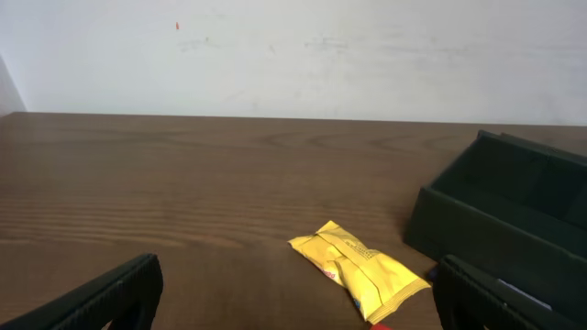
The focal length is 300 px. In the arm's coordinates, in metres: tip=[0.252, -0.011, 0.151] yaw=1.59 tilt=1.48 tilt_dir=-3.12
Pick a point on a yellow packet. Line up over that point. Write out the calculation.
Yellow packet: pixel (382, 283)
Spot straight below the gripper: below the image
Offset right in the image: about 0.081 m
Offset up in the image: about 0.100 m
Image right, in the arm's axes = (cos(yaw), sin(yaw)) = (cos(1.59), sin(1.59)) = (-0.019, 1.000)
Image up, in the arm's axes = (-sin(yaw), cos(yaw)) = (-1.000, -0.019)
Move = offset right * image right + offset up * image up = 0.081 * (-0.019, 1.000) + 0.100 * (-1.000, -0.019) = (-0.102, 0.079) m
Goal = tip + move = (0.252, -0.011) + (-0.102, 0.079) = (0.150, 0.068) m
Length of the move = sqrt((-0.102)^2 + 0.079^2) = 0.129 m
Lined up before moving (within 0.02 m)? 0.129 >= 0.02, so no
